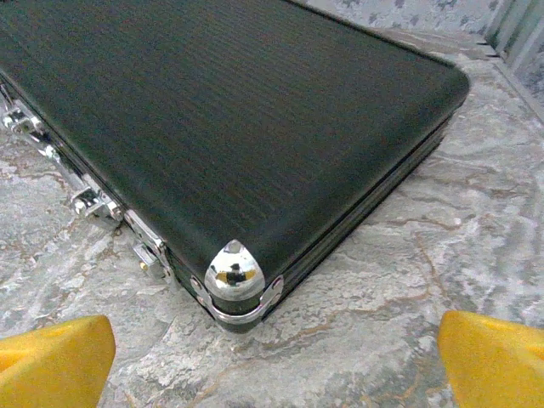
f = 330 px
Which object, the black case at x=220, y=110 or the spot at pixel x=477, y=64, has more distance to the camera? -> spot at pixel x=477, y=64
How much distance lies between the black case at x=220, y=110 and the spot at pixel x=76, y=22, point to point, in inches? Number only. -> 5.4
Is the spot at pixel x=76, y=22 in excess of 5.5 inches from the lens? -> Yes
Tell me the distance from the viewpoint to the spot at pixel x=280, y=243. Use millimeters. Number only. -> 120
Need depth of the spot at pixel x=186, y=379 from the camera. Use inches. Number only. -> 5.9
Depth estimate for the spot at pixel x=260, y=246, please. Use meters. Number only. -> 0.117
